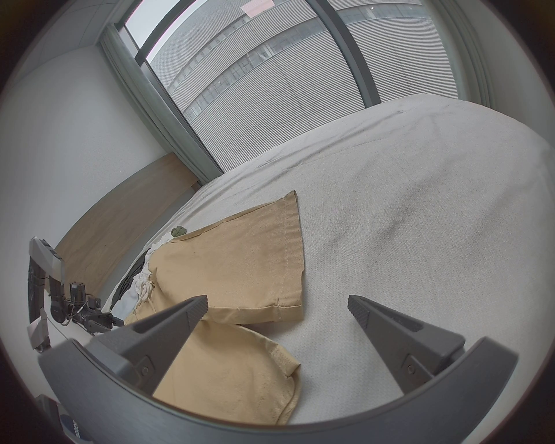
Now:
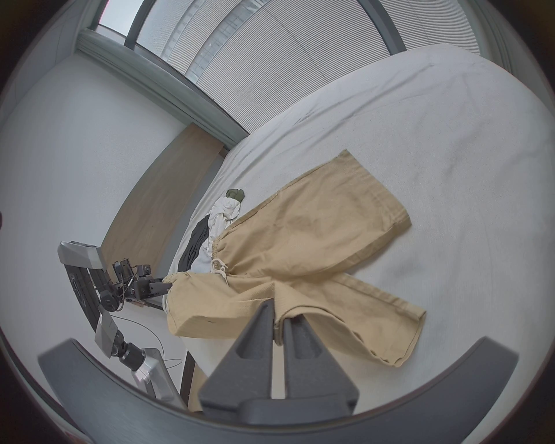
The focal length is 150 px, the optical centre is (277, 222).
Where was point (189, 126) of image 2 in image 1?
[169, 154]
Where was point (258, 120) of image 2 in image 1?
[236, 162]
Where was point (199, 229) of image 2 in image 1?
[139, 261]
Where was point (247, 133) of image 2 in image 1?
[222, 173]
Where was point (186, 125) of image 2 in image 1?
[167, 152]
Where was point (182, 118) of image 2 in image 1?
[164, 145]
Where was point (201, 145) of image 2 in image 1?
[174, 176]
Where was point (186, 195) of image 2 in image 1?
[146, 222]
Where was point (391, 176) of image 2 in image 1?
[305, 237]
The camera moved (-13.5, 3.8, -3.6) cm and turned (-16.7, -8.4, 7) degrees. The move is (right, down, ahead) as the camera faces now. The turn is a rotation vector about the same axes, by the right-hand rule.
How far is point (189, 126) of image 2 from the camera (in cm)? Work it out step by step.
Same point in image 1: (169, 154)
Lens distortion: too large to triangulate
Depth by eye ~ 109.3 cm
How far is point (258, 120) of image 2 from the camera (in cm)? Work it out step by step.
Same point in image 1: (236, 162)
Lens distortion: too large to triangulate
Depth by eye ~ 115.7 cm
